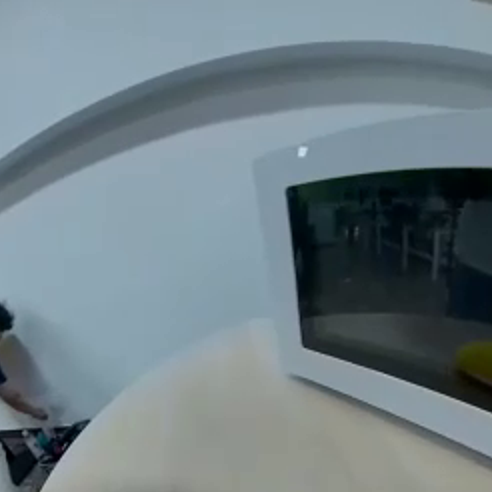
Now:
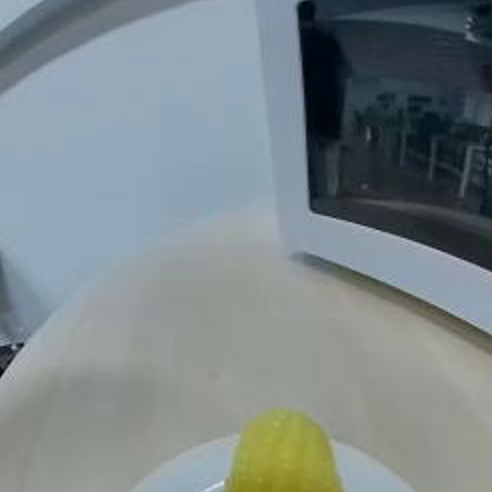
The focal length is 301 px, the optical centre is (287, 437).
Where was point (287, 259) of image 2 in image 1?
[284, 377]
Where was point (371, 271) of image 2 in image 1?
[350, 391]
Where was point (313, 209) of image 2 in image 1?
[304, 345]
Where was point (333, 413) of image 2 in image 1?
out of view
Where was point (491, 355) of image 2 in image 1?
[445, 449]
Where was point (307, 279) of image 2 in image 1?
[301, 395]
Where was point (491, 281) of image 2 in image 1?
[436, 396]
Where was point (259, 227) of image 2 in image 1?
[259, 347]
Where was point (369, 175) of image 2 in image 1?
[343, 322]
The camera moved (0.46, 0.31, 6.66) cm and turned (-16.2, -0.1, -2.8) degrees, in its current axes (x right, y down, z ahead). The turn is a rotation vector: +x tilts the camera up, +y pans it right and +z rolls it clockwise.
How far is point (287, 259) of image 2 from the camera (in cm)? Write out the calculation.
Same point in image 1: (284, 377)
Lens distortion: too large to triangulate
Depth by eye: about 28.5 cm
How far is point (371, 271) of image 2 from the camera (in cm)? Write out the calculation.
Same point in image 1: (350, 391)
Lens distortion: too large to triangulate
Depth by eye: about 21.7 cm
